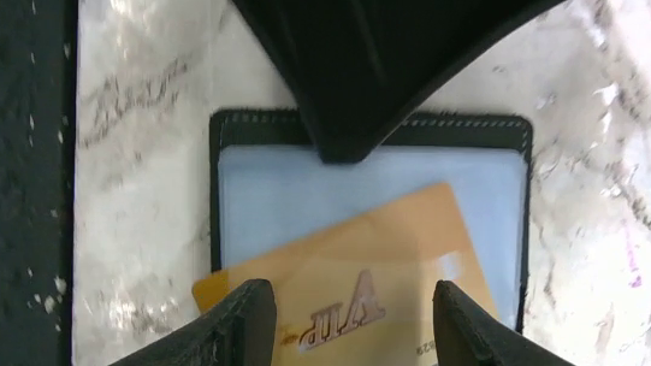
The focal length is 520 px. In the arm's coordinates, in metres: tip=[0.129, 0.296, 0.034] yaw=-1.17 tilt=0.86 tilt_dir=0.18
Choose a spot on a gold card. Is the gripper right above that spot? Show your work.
Gold card: at (354, 275)
Where the gripper would land: (344, 285)
Error right in the picture ≈ 0.002 m
Error up in the picture ≈ 0.003 m
Picture right, in the arm's axes = (cos(yaw), sin(yaw)) = (cos(-1.17), sin(-1.17)) = (0.390, -0.921)
Picture up, in the arm's axes = (-sin(yaw), cos(yaw)) = (0.921, 0.390)
Move = error right × picture right + error up × picture up = 0.002 × (0.390, -0.921) + 0.003 × (0.921, 0.390) = (0.004, -0.001) m
New position = tip + move = (0.129, 0.296) + (0.004, -0.001) = (0.133, 0.295) m
Distance to move = √(0.004² + (-0.001)²) = 0.004 m
Lined up (within 0.02 m)? 0.004 < 0.02, so yes
